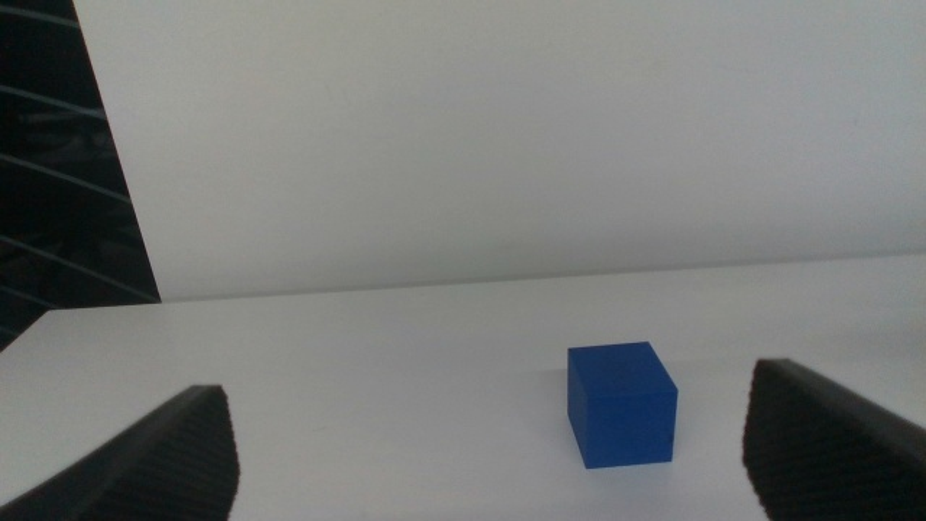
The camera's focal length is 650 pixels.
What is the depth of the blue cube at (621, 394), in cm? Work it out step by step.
Real size ≈ 6.7 cm
Opposite edges: (617, 345), (627, 464)
Size in the image = √((627 − 617)² + (464 − 345)²) = 119 px
Distance from the camera = focal length × real size / size in the image = 650 × 6.7 / 119 = 36.6 cm
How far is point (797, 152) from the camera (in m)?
0.605
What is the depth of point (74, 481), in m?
0.085
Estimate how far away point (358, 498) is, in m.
0.367
